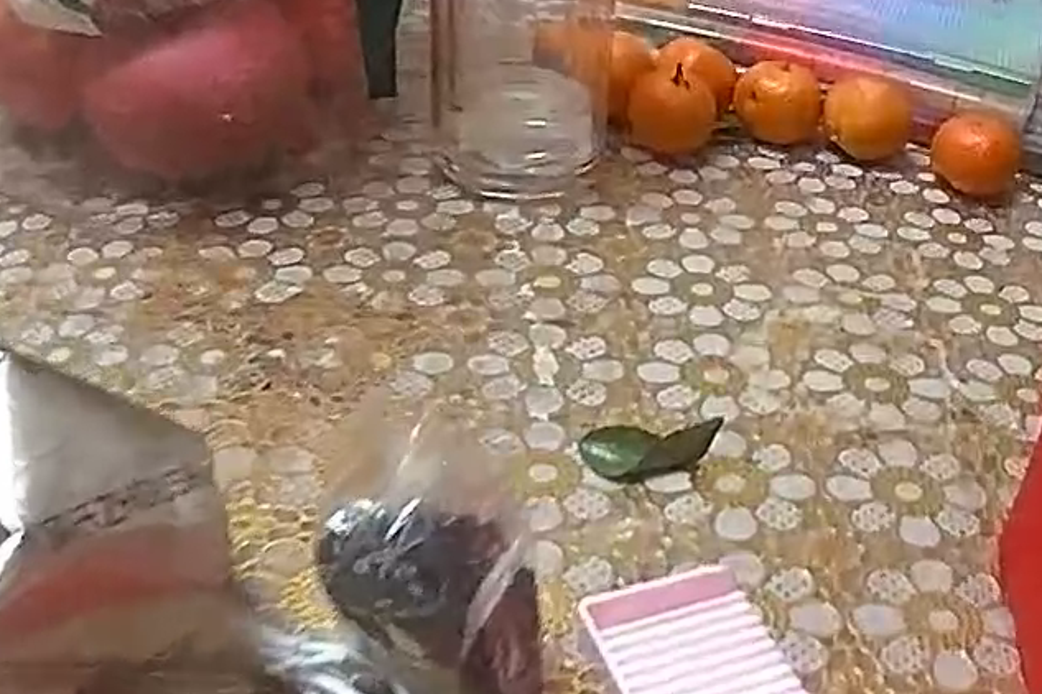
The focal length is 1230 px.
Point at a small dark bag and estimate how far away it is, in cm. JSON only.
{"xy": [438, 566], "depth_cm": 22.9}
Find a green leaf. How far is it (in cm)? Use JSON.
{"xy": [646, 446], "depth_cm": 31.6}
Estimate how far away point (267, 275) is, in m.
0.391
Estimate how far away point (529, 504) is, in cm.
30.8
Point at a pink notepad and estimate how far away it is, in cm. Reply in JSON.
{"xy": [693, 658], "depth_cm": 26.2}
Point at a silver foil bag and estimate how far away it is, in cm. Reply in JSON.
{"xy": [45, 559], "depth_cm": 20.2}
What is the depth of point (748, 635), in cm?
26.7
